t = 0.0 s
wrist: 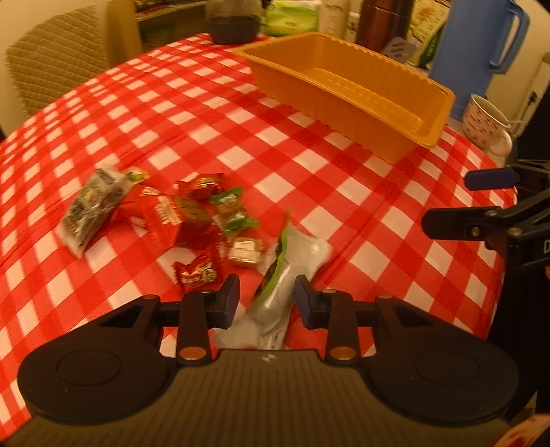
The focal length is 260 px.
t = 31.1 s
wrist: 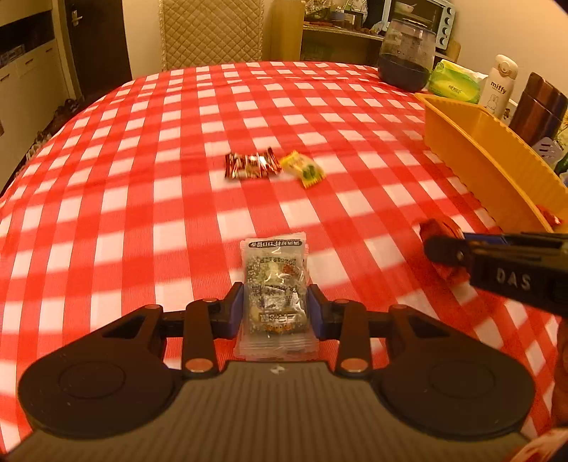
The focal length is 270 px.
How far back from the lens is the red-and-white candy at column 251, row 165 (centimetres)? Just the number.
24.5
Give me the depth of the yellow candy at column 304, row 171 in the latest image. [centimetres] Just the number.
24.4
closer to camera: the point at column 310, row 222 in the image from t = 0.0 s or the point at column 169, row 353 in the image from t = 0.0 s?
point at column 169, row 353 in the image from t = 0.0 s
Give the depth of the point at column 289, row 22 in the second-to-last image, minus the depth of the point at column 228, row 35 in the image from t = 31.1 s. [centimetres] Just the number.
-37.1
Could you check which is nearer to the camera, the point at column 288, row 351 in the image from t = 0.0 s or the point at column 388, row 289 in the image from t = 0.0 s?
point at column 288, row 351 in the image from t = 0.0 s
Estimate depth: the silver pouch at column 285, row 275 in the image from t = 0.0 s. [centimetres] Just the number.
16.7
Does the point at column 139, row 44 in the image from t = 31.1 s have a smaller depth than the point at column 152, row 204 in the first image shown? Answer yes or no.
no
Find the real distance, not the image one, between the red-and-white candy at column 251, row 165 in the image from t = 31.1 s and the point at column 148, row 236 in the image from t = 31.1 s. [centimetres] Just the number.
11.3
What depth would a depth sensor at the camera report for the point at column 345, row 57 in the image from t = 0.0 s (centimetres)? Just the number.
36.7
